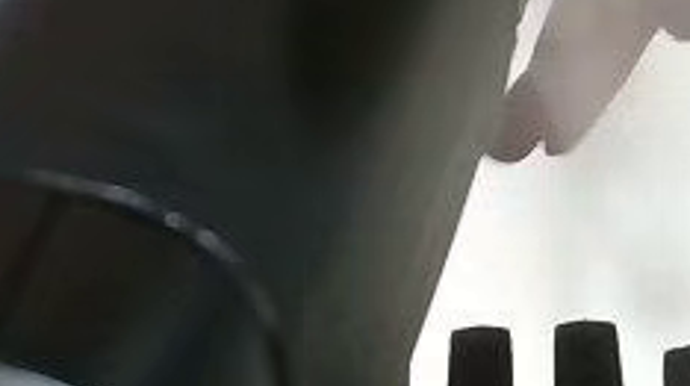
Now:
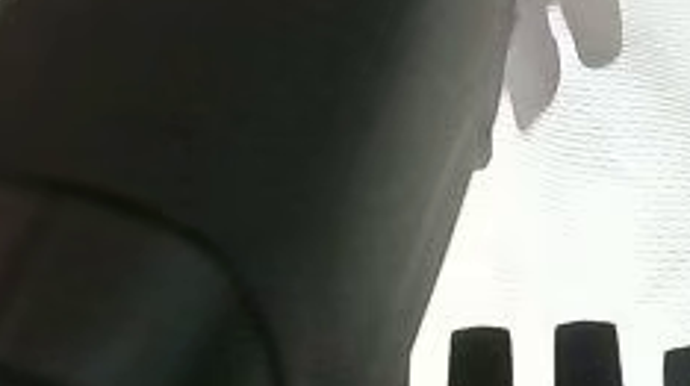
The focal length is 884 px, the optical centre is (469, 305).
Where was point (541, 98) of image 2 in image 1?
out of view
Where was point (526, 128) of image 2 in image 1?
out of view
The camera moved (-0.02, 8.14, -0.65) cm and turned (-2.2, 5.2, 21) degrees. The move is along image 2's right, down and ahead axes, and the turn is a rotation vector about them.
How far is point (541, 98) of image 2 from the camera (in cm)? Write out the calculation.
Same point in image 1: out of view, so can't triangulate
Depth ~ 31.9 cm
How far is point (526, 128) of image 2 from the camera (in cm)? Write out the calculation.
Same point in image 1: out of view, so can't triangulate
Depth ~ 31.9 cm
